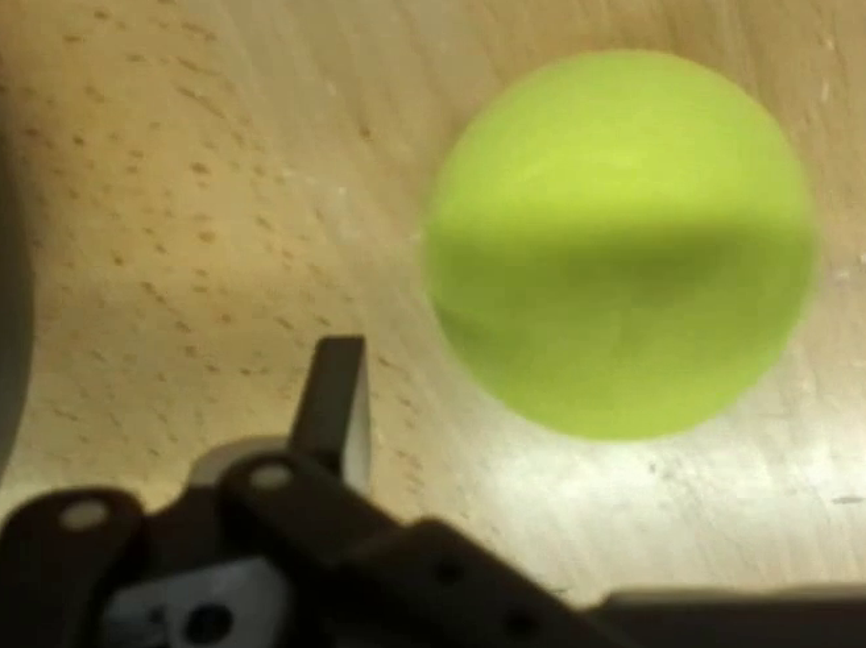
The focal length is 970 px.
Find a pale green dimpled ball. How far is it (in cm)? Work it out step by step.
Location: (621, 236)
Endpoints: (482, 382), (759, 105)
Apparent size = sqrt((759 - 482)^2 + (382 - 105)^2) = 392 px
True size ≈ 5.8 cm
Depth = focal length * true size / apparent size = 970 * 5.8 / 392 = 14.4 cm
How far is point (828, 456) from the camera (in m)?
0.203
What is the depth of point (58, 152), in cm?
18.3
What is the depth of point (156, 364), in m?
0.204
